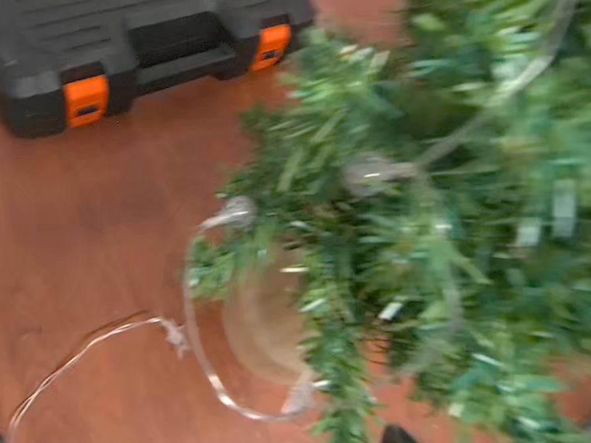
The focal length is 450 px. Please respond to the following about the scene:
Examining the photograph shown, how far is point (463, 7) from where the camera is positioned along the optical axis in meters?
0.167

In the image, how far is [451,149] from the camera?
173mm

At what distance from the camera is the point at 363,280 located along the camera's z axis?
0.233m

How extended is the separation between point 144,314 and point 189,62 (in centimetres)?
23.5

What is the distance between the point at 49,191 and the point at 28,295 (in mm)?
91

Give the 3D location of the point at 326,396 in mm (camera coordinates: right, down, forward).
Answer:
(13, 86, 252)

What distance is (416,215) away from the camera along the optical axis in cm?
18.4

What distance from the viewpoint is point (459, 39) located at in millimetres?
162

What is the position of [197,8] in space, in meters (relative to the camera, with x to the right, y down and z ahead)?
(-0.102, -0.205, 0.438)

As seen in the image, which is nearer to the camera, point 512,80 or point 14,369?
point 512,80

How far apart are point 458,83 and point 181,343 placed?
293 millimetres

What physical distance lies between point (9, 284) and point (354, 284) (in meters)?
0.276

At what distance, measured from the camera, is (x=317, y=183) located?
19.8 cm

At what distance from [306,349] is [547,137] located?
0.466 ft

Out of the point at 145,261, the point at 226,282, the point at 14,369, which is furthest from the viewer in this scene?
the point at 145,261

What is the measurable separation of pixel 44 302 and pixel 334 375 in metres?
0.240

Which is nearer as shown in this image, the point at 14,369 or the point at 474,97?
the point at 474,97

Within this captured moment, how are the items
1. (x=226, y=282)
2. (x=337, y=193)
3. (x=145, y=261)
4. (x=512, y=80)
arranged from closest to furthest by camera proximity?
(x=512, y=80)
(x=337, y=193)
(x=226, y=282)
(x=145, y=261)

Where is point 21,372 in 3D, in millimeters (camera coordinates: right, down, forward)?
(-208, 109, 313)

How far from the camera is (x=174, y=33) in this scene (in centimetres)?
43.8

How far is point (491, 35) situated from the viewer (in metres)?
0.159

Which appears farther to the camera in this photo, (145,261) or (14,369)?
(145,261)

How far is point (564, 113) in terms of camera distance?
0.166 metres
